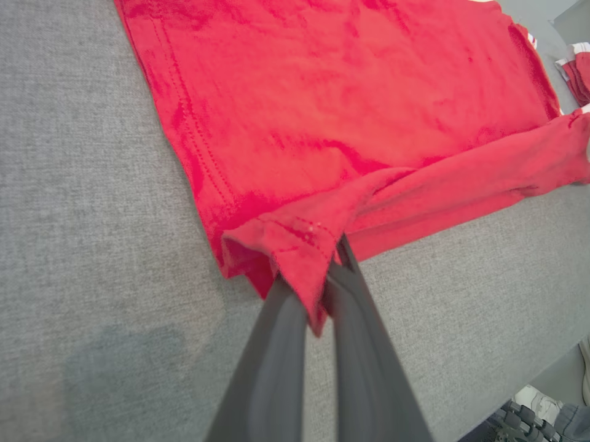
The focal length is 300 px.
Query: Does pixel column 281, row 148 lie beyond 10 centimeters of the camera?
Result: Yep.
Query: From the camera's point of view, which is nearer: pixel column 536, row 258 or pixel column 398, row 210?
Result: Looks like pixel column 398, row 210.
Query: Estimate the depth separation of pixel column 430, row 60 relative to pixel column 313, row 80.
Result: 5.6 centimeters, approximately.
Query: Is pixel column 559, row 62 farther from the camera than pixel column 64, row 163?
Result: Yep.
Query: Determine the distance from pixel column 430, row 60 to pixel column 313, row 80.
Result: I get 12.6 centimeters.
Query: What's the distance between pixel column 398, row 210 and pixel column 559, row 62?
Result: Close to 41.6 centimeters.
